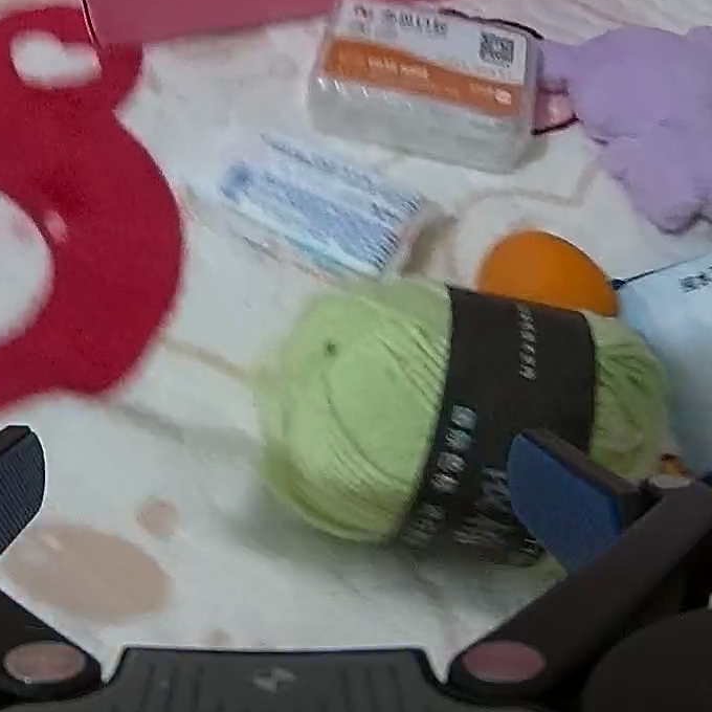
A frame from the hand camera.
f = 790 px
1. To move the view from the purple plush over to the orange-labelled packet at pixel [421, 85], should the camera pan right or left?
Left
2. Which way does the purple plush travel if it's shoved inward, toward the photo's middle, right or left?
Left
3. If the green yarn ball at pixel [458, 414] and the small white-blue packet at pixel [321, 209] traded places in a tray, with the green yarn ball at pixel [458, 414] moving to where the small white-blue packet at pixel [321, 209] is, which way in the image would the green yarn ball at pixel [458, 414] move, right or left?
Left
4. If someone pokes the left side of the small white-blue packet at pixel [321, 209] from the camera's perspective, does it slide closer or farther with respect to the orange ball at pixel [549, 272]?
Closer
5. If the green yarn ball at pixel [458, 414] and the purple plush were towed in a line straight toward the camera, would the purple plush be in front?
No
